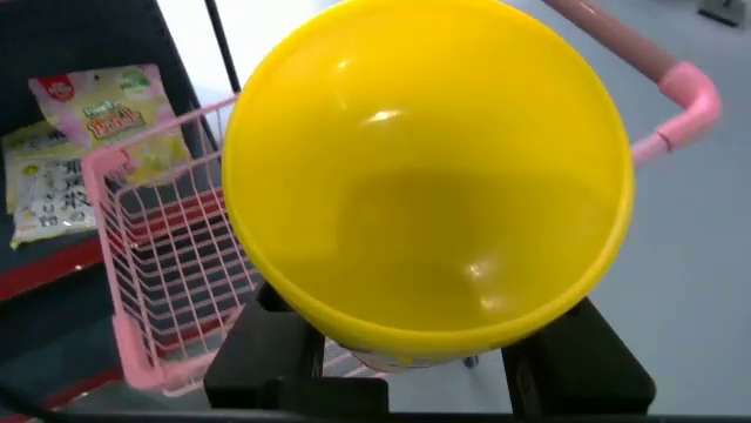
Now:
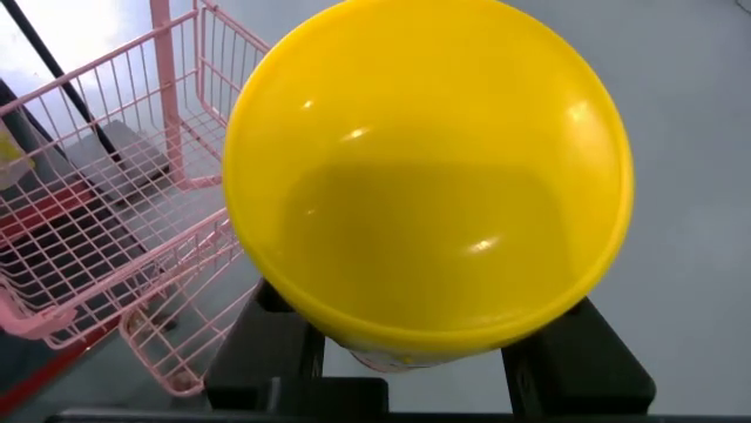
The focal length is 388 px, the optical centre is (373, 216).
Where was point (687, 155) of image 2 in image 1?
out of view
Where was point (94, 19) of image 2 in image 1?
[270, 27]
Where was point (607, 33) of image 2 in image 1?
out of view
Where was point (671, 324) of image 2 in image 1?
out of view
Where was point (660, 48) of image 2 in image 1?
out of view
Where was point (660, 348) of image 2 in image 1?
out of view
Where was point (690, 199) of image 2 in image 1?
out of view
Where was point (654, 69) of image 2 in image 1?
out of view
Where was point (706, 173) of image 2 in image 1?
out of view
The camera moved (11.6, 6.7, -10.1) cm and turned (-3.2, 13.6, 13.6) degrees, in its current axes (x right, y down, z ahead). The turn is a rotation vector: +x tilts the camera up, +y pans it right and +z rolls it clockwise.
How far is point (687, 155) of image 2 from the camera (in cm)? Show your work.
Same point in image 1: out of view, so can't triangulate
Depth by eye ≈ 184.6 cm
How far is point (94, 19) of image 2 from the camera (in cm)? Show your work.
Same point in image 1: (270, 27)
Lens distortion: small
Corrected for the turn = (270, 27) rotated by (3.2, -13.6, -13.6) degrees = (105, 22)
Disparity in x = 105 − 94 = 11 px
Pixels from centre = 105 − 373 = -268 px
Depth = (focal length × move right − pixels from centre × move ahead) / disparity = (388 × 11.6 − (-268) × (-10.1)) / 11 = (4500.8 − 2706.8) / 11 = 1794 / 11 = 163.1 cm
